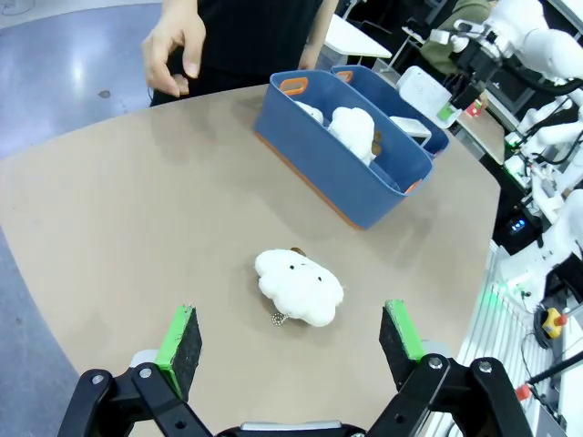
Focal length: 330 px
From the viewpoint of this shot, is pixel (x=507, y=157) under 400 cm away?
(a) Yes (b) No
a
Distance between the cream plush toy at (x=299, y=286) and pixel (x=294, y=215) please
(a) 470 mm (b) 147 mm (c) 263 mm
b
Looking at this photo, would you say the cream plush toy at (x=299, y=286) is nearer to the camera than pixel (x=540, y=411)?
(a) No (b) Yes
b
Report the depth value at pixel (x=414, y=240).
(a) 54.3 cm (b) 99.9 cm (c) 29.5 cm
a
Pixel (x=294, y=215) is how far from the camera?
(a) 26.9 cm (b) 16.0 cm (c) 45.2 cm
c
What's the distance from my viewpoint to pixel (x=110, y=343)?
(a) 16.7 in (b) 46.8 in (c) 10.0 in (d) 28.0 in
c
